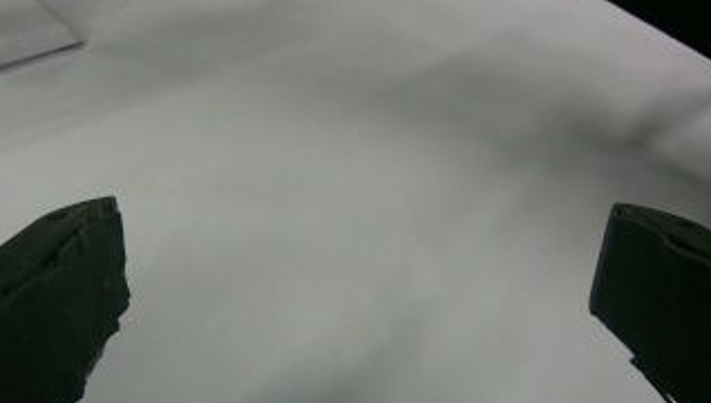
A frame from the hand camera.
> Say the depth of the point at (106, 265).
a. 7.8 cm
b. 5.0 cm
a.
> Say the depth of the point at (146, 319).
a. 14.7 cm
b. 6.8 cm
a.
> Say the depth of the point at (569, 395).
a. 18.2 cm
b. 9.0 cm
a.
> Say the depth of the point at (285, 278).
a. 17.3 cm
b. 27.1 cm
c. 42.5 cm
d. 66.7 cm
a.
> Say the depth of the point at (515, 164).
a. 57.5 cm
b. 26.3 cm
b.
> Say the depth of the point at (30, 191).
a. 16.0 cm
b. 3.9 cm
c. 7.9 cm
a.
